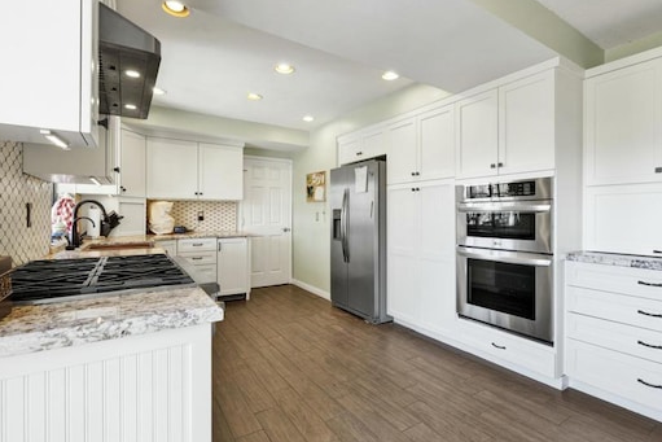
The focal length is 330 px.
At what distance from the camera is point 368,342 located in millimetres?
2987

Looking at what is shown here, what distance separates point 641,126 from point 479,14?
53.5 inches

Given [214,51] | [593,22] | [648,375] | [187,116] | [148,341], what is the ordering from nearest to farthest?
[148,341] → [648,375] → [593,22] → [214,51] → [187,116]

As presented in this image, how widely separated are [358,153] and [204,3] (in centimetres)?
244

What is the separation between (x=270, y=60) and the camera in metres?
2.78

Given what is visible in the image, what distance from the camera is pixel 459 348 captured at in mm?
2780

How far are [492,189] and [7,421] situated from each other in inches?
104

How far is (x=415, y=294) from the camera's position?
3162 mm

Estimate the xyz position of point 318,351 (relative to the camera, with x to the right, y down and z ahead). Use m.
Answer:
(-0.10, 1.11, 2.80)

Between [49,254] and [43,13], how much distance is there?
1.98m

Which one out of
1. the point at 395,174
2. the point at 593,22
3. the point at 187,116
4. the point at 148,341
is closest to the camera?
the point at 148,341

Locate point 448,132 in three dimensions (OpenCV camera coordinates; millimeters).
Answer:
(1029, -762, 2816)

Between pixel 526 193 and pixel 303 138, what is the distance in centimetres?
342

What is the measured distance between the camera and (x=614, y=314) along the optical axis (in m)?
1.91

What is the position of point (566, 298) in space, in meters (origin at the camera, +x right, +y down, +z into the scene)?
(1.59, 0.52, 2.13)

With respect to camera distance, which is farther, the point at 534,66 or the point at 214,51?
the point at 214,51

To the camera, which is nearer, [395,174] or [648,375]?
[648,375]

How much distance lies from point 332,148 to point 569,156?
283 centimetres

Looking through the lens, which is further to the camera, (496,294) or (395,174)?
(395,174)

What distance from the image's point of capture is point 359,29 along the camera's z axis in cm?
185

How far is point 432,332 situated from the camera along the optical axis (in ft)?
9.87

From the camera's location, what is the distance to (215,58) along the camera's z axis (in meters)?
2.80

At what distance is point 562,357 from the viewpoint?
6.97 ft
